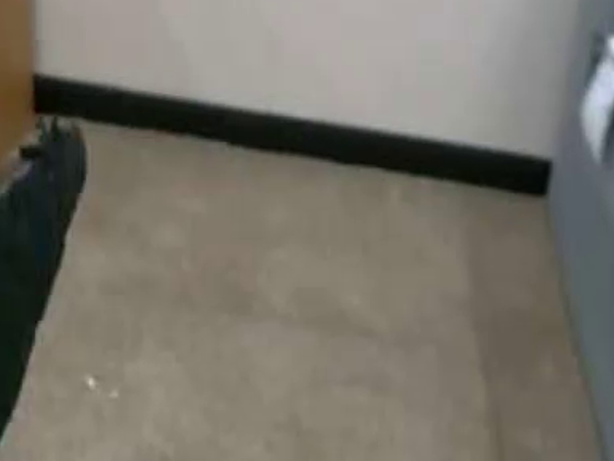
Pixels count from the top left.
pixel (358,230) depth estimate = 43.4 in
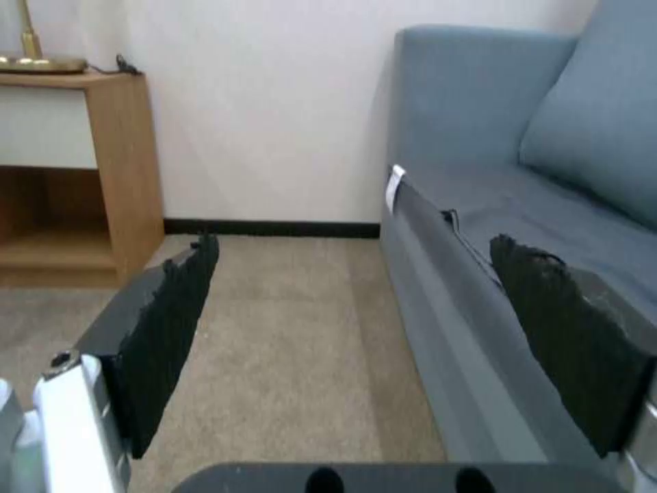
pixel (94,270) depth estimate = 37.8 in
